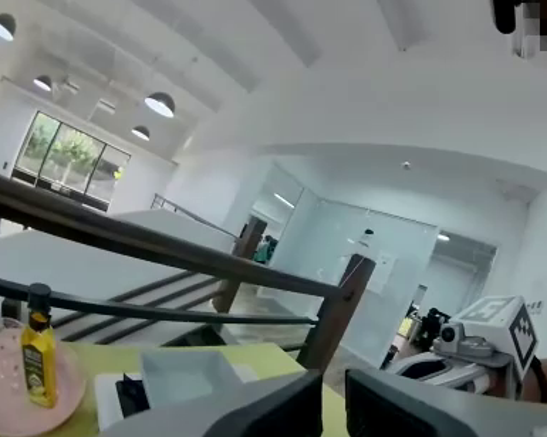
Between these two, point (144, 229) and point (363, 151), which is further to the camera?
point (363, 151)

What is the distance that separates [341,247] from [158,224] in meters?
3.003

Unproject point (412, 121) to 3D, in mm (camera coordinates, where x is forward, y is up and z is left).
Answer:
(1465, 843, -1051)

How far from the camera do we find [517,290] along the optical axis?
4.356ft

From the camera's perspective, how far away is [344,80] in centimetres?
231.8

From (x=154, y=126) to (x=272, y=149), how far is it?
170.94 inches

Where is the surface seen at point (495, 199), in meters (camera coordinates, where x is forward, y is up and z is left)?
(2.147, 0.483, -3.179)

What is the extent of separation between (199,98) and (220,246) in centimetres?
403.2

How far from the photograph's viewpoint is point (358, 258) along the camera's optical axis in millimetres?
1392

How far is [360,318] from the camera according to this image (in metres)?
3.057

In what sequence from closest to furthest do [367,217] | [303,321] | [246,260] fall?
1. [246,260]
2. [303,321]
3. [367,217]

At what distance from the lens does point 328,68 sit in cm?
268.8

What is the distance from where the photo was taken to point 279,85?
11.434ft

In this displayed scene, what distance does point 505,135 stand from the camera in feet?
2.940

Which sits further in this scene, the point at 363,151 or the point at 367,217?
the point at 367,217

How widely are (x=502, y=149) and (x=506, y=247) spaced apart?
2.148 meters

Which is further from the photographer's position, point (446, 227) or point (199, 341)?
point (446, 227)

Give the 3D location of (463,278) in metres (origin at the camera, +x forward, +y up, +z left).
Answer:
(4.054, -1.415, -4.974)

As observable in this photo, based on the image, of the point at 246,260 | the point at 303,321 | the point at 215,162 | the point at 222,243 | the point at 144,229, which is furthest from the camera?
the point at 215,162

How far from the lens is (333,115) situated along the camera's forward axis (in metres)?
2.171

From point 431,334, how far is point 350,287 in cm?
532.1

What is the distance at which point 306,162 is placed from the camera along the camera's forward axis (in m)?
4.161

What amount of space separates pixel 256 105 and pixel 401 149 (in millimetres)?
2934
